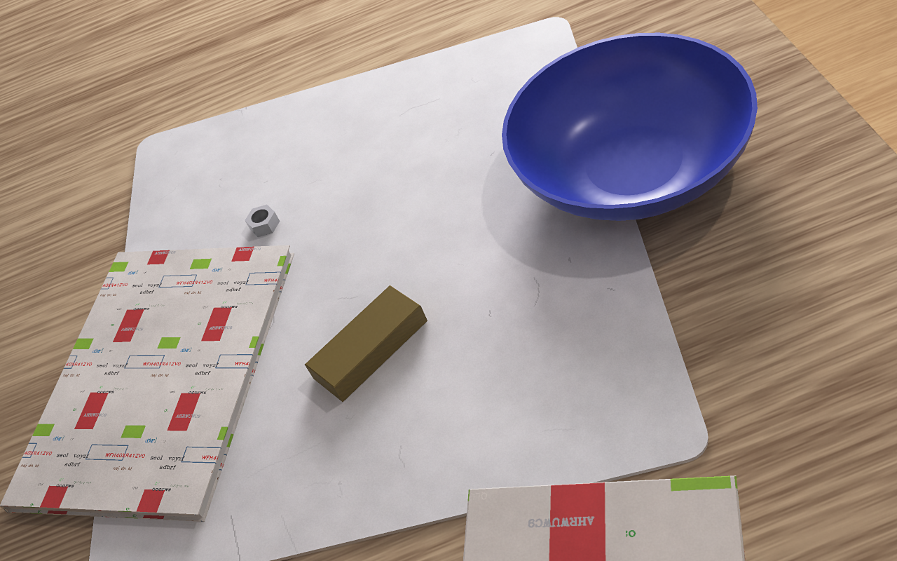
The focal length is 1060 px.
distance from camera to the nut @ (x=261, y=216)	74.4 centimeters.
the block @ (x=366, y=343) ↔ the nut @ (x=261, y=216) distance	16.4 centimeters.
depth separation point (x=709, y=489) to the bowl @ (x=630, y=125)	26.0 centimeters.
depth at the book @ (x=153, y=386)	66.1 centimeters.
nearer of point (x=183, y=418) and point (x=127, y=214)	Point (x=183, y=418).
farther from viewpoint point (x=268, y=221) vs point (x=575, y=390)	Point (x=268, y=221).
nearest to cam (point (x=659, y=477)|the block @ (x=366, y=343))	Point (x=659, y=477).
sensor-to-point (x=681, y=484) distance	45.1 centimeters.
